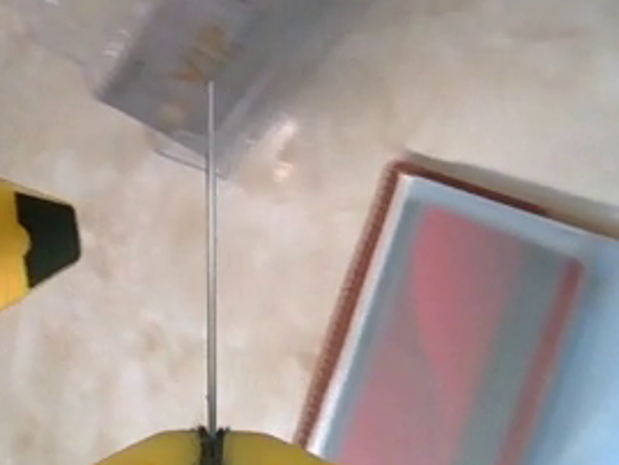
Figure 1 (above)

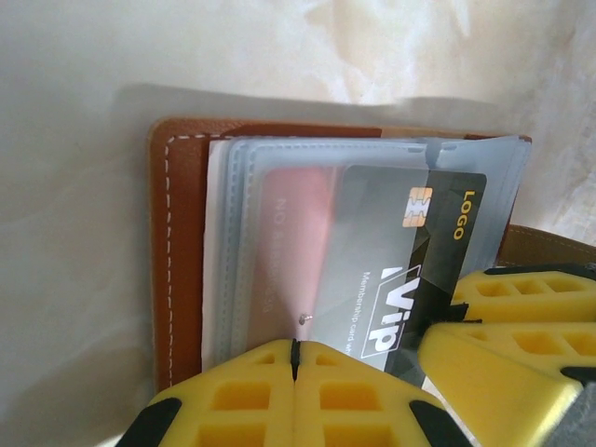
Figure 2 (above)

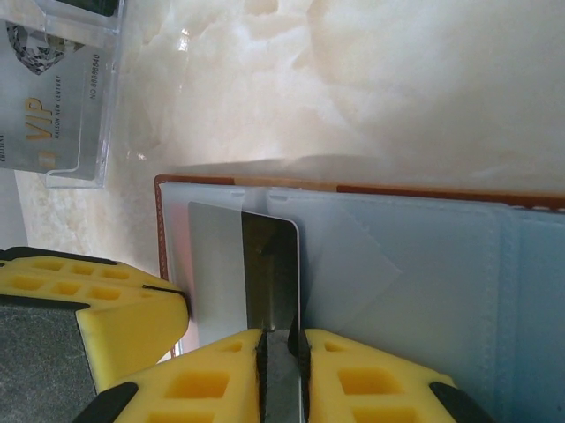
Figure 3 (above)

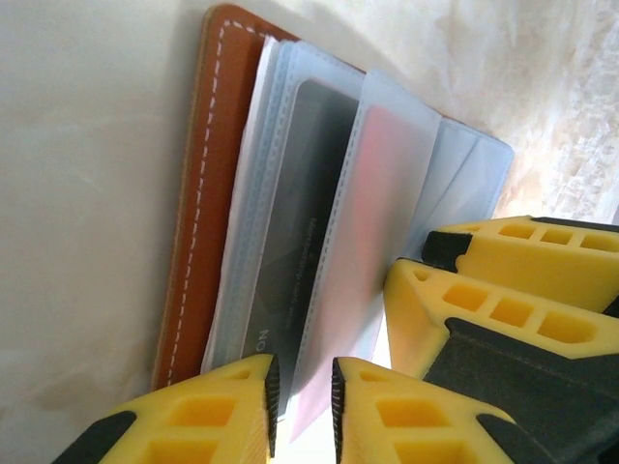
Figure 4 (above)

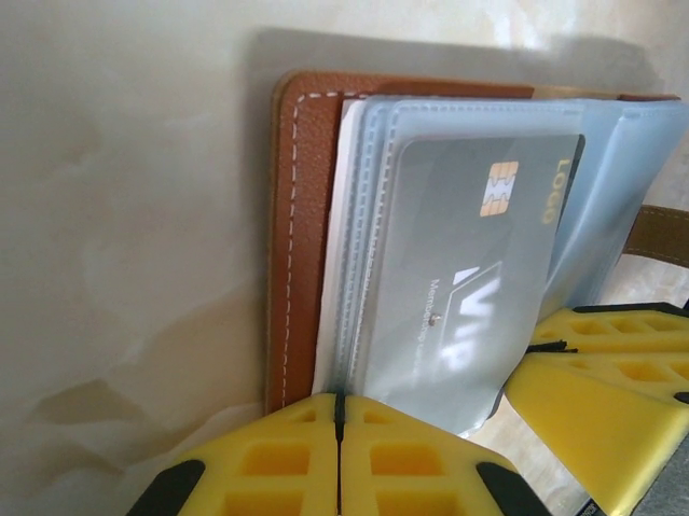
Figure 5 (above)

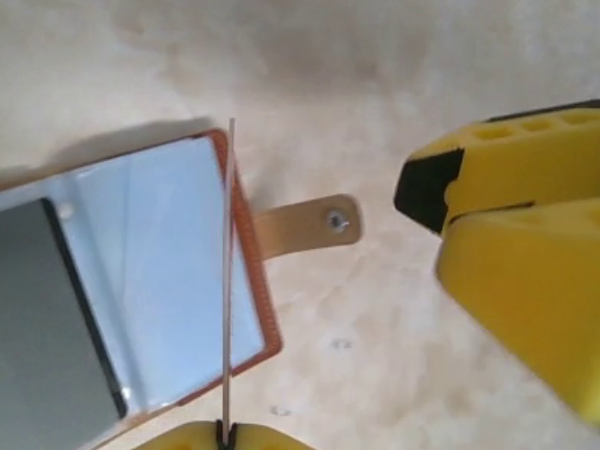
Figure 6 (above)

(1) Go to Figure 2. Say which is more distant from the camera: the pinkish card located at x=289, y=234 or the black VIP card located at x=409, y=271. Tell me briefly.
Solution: Probably the black VIP card.
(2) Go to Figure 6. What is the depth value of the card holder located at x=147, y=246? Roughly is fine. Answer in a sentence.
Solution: Its depth is about 23 cm.
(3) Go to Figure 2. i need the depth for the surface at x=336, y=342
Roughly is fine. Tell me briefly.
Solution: 10 cm.
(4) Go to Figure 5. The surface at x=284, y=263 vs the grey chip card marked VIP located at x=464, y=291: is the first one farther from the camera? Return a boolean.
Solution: False
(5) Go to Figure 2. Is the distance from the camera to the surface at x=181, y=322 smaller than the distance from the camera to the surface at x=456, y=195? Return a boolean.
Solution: True
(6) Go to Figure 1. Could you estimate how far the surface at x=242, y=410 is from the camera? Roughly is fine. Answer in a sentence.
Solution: Its depth is about 32 cm.
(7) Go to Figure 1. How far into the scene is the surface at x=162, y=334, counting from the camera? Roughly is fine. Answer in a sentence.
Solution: The depth is 37 cm.
